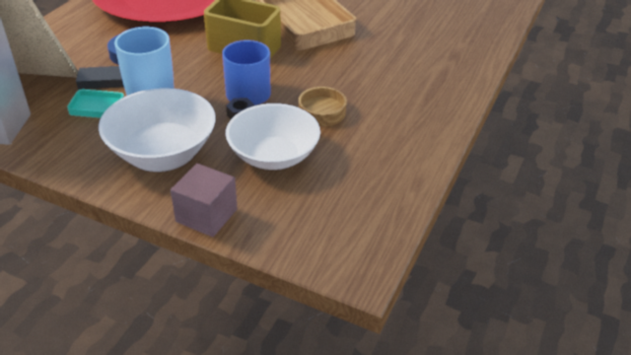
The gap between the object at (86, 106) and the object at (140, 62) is 0.007 m.
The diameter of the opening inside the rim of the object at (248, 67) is 0.058 m.
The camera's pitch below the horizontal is 42 degrees.
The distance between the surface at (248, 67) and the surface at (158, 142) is 0.150 m.
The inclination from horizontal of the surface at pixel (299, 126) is 55 degrees.
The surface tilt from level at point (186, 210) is 90 degrees.
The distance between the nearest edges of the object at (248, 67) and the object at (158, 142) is 0.058 m.
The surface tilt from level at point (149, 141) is 0 degrees.
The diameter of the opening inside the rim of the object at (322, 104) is 0.058 m.
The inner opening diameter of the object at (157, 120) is 0.129 m.
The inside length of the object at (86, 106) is 0.060 m.
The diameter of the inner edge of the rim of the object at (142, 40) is 0.062 m.
